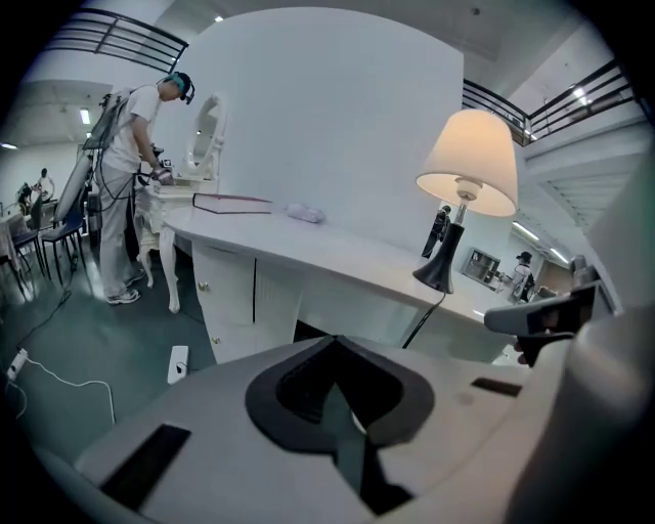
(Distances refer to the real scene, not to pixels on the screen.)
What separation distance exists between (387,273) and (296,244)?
0.631ft

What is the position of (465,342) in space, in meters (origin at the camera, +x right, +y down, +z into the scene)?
(0.313, 0.190, 0.266)

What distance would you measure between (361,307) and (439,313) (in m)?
0.632

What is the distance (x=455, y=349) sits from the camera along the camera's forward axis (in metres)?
0.282

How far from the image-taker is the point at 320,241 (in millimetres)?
401

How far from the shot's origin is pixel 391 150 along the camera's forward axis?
0.596 m

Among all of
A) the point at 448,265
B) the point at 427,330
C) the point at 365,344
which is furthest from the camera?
the point at 427,330

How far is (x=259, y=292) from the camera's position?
38.4 cm

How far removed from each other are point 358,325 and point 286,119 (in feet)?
4.116

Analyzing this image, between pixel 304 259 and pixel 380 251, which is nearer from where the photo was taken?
pixel 304 259

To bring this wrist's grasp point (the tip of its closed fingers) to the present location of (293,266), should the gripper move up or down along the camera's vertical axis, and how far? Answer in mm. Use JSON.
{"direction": "up", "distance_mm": 44}

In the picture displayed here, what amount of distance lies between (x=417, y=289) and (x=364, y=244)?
299 millimetres

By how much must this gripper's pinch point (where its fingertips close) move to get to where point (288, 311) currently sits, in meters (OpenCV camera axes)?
(-0.152, 0.120, 0.390)

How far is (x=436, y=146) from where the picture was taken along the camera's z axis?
220 mm

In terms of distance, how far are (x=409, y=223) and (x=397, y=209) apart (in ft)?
0.286

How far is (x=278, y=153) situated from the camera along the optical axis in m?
0.734

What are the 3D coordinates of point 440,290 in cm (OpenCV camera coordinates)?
(21.6, 5.8, 26.4)

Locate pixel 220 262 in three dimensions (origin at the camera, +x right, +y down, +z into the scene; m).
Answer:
(-0.261, 0.004, 0.322)

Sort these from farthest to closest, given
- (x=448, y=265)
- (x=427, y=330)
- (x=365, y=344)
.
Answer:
1. (x=427, y=330)
2. (x=448, y=265)
3. (x=365, y=344)

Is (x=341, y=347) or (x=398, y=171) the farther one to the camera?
(x=398, y=171)

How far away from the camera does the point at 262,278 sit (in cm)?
37.4

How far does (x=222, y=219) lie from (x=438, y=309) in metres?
0.520

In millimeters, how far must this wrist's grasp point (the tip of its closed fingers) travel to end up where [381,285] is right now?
136

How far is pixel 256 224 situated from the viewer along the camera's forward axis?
15.42 inches

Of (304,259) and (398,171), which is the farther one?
(398,171)

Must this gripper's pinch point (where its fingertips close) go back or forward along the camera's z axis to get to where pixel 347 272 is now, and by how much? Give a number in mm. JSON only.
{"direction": "forward", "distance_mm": 130}

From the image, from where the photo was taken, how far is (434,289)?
26.7cm
